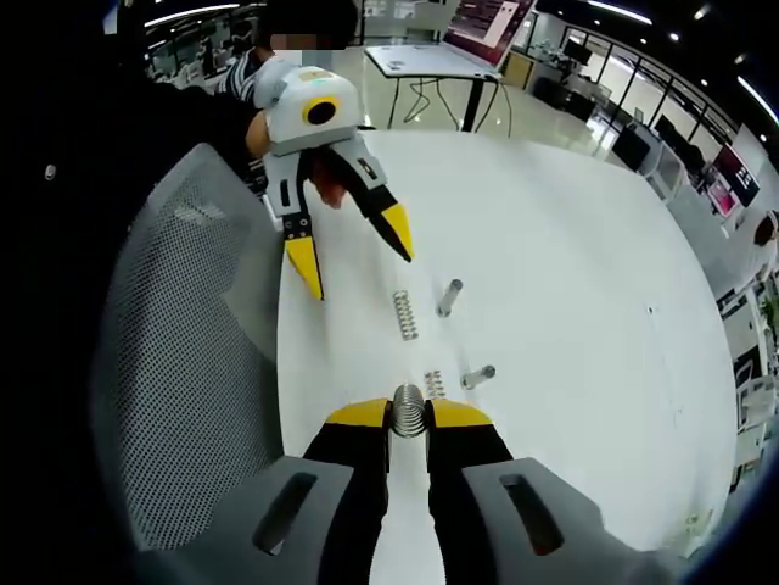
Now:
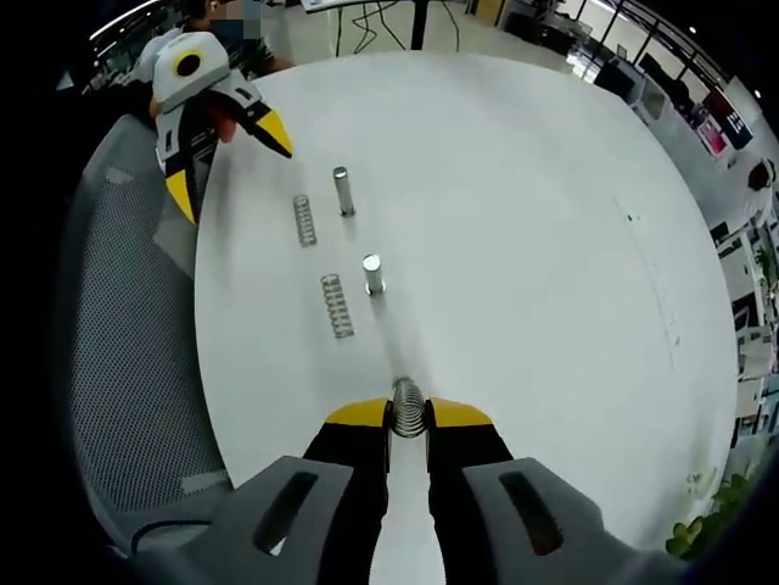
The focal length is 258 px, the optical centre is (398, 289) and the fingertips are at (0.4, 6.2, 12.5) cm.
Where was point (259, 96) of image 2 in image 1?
[384, 179]
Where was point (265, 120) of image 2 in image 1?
[391, 212]
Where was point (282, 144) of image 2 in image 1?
[405, 246]
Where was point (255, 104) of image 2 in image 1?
[379, 187]
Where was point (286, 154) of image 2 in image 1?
[405, 256]
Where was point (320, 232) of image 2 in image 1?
[420, 328]
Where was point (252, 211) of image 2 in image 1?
[350, 294]
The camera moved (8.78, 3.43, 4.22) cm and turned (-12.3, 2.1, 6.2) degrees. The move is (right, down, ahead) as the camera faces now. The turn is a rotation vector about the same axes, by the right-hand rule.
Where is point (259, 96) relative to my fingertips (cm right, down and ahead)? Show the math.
Same point in image 1: (384, 179)
Lens distortion: too large to triangulate
Depth by eye ≈ 15.8 cm
Right of the camera ≈ -12.5 cm
Down from the camera ≈ -17.3 cm
Offset = (right, down, depth) - fingertips = (-12.5, -17.3, 15.8) - (0.4, 6.2, 12.5) = (-12.9, -23.5, 3.3) cm
Would the fingertips close on that exact spot? no
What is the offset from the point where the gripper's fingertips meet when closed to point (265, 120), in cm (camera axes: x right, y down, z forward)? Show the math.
Same point in image 1: (391, 212)
Lens distortion: too large to triangulate
Depth by eye ≈ 16.3 cm
Right of the camera ≈ -11.3 cm
Down from the camera ≈ -14.4 cm
Offset = (right, down, depth) - fingertips = (-11.3, -14.4, 16.3) - (0.4, 6.2, 12.5) = (-11.7, -20.6, 3.8) cm
Would the fingertips close on that exact spot? no
